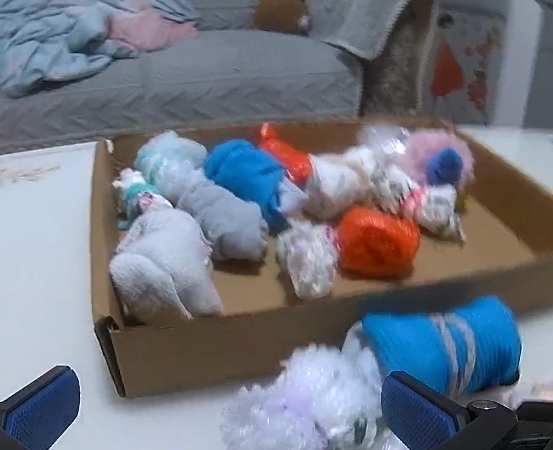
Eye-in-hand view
How far off is the surface at (29, 28) from the surface at (150, 104)? 42.0 centimeters.
Depth of the surface at (29, 28) from the viewer? 105.7 centimeters.
Does the surface at (271, 278) sit beyond the 20 centimeters mark from the camera? Write 1 for yes and 0 for no. 1
Determine the additional camera distance of the surface at (364, 225) over the surface at (349, 436). 11.3 centimeters.
